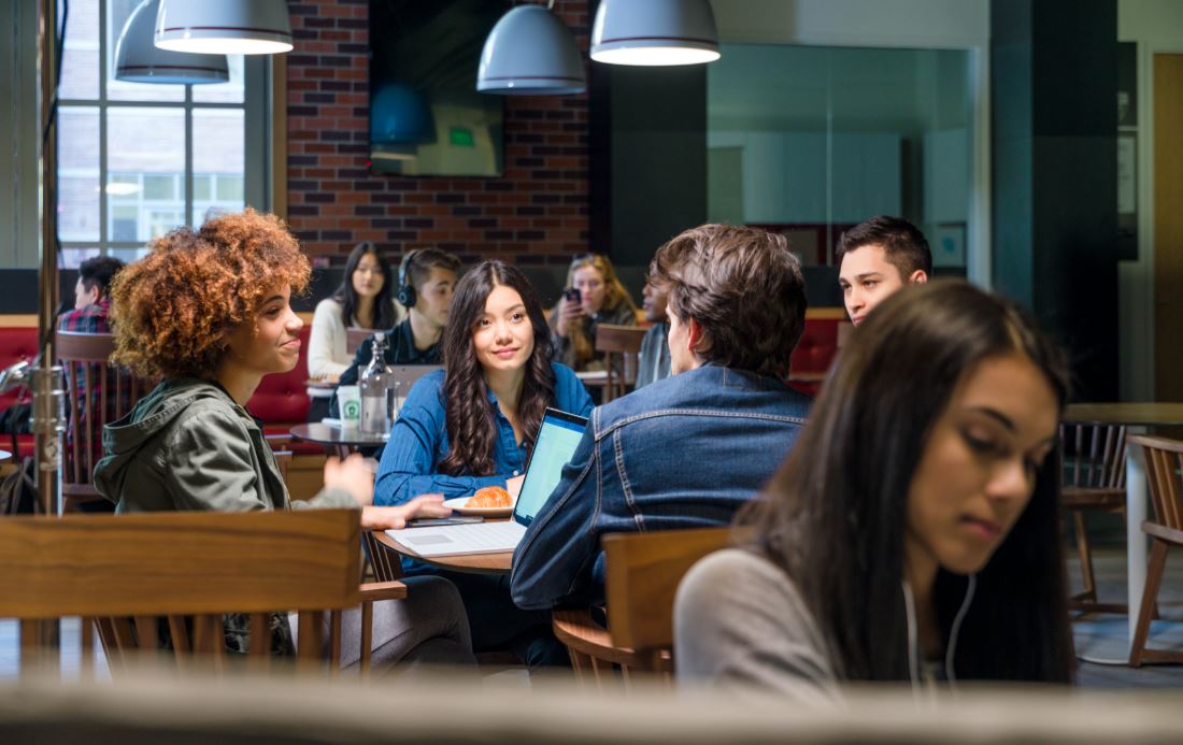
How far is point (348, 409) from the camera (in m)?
4.535
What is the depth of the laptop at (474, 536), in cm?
256.8
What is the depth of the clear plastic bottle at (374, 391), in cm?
434.4
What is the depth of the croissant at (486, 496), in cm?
281.8
